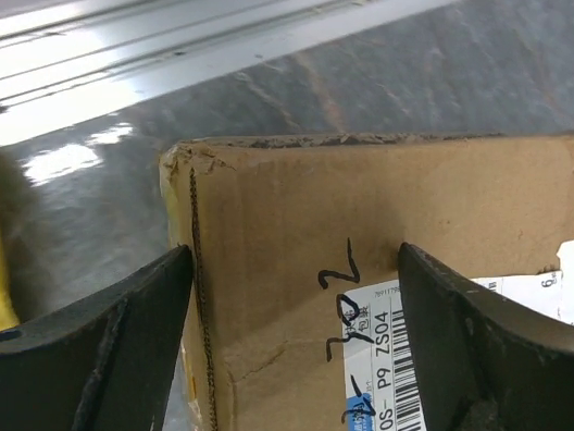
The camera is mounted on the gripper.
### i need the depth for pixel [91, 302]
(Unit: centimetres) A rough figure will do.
Roughly 10 centimetres.

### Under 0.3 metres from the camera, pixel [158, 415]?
Yep

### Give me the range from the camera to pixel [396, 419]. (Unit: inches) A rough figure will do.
Depth: 6 inches.

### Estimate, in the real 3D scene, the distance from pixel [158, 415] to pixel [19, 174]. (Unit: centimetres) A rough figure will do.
18 centimetres

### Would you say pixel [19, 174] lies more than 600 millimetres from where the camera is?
Nope

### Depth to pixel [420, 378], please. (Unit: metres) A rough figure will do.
0.12 metres.

